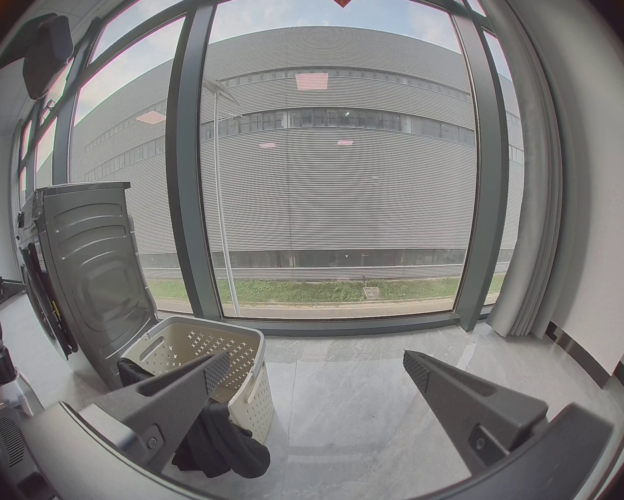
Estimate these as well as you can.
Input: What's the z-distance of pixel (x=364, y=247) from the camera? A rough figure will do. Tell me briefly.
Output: Close to 864 mm.
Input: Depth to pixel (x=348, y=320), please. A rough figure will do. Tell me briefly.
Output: 969 mm, roughly.
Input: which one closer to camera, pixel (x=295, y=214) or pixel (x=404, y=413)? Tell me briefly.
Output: Looks like pixel (x=404, y=413).
